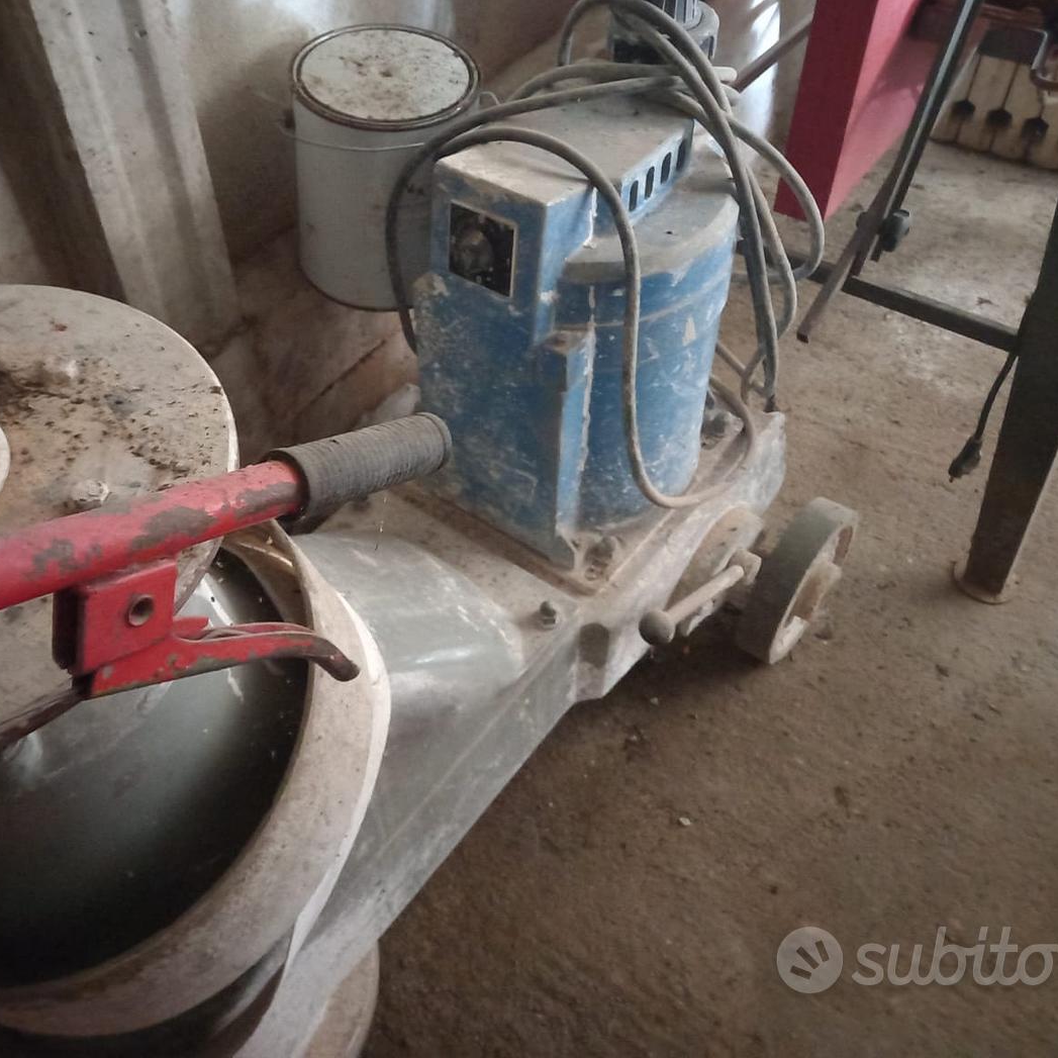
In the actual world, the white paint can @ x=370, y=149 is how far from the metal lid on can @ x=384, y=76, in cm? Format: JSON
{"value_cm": 10.2}
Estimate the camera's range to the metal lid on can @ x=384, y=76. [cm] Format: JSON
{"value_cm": 162.7}
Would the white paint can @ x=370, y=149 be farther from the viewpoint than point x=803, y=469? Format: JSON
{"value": false}
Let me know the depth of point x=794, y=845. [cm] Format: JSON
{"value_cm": 170.6}
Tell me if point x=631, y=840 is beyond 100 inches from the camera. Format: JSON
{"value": false}
